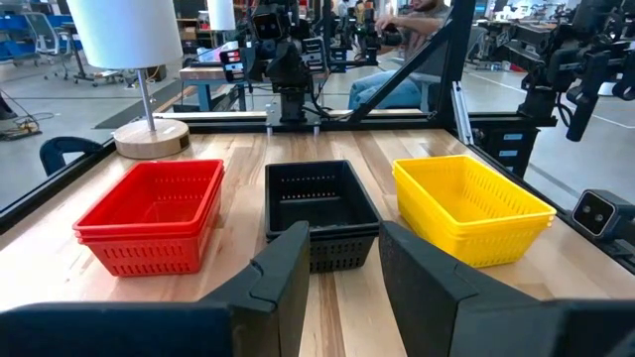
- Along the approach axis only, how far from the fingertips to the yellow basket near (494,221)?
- 18.2 cm along the approach axis.
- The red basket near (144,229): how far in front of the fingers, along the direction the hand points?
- Something like 17.4 cm.
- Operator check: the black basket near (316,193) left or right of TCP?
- From what I can see, left.
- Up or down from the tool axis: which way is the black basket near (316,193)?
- In the end effector's frame, pointing straight at the black basket near (316,193) requires the gripper to move down.
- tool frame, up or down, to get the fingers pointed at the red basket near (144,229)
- To aim directly at the red basket near (144,229), the end effector must shift, in its own frame, down.
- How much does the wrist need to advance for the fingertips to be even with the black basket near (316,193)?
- 34.7 cm from the fingertips.
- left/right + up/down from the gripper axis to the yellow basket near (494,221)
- Go 15.8 cm to the right and 8.7 cm down.
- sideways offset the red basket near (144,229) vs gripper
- Roughly 17.9 cm to the left.
